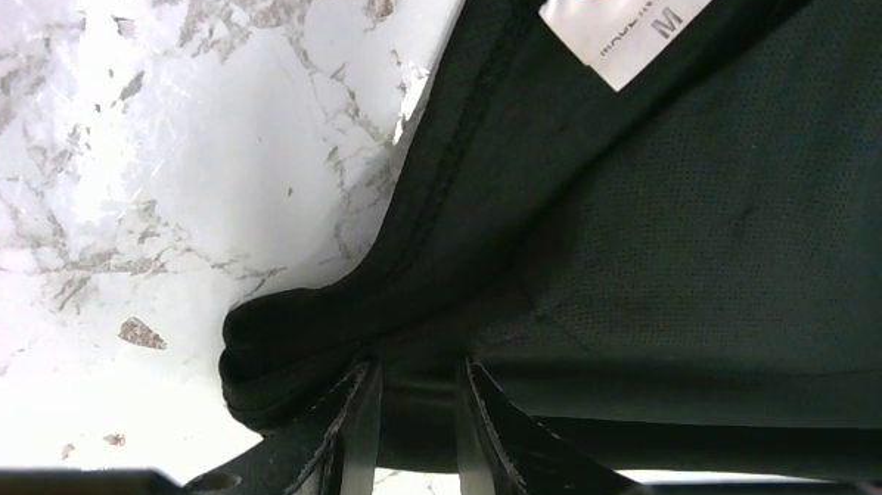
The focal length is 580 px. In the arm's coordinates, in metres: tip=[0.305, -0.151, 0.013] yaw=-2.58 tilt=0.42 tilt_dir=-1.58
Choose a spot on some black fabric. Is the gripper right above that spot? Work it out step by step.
Black fabric: pixel (654, 254)
Where the gripper would land: (410, 370)
Error right in the picture: about 0.060 m
Error up in the picture: about 0.030 m
Picture right, in the arm's axes = (cos(yaw), sin(yaw)) = (cos(-2.58), sin(-2.58)) = (-0.846, -0.533)
Picture up, in the arm's axes = (-sin(yaw), cos(yaw)) = (0.533, -0.846)
Move = error right * picture right + error up * picture up = 0.060 * (-0.846, -0.533) + 0.030 * (0.533, -0.846) = (-0.035, -0.057) m
Target = tip + move = (0.305, -0.151) + (-0.035, -0.057) = (0.270, -0.208) m
Distance to move = sqrt((-0.035)^2 + (-0.057)^2) = 0.067 m
Lined up (within 0.02 m)? 0.067 >= 0.02, so no
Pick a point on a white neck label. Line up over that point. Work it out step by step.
White neck label: pixel (624, 0)
Where the gripper would land: (410, 370)
Error right in the picture: about 0.042 m
Error up in the picture: about 0.086 m
Picture right, in the arm's axes = (cos(yaw), sin(yaw)) = (cos(-2.58), sin(-2.58)) = (-0.846, -0.533)
Picture up, in the arm's axes = (-sin(yaw), cos(yaw)) = (0.533, -0.846)
Move = error right * picture right + error up * picture up = 0.042 * (-0.846, -0.533) + 0.086 * (0.533, -0.846) = (0.010, -0.095) m
Target = tip + move = (0.305, -0.151) + (0.010, -0.095) = (0.315, -0.246) m
Distance to move = sqrt(0.010^2 + (-0.095)^2) = 0.096 m
Lined up before moving (within 0.02 m)? 0.096 >= 0.02, so no
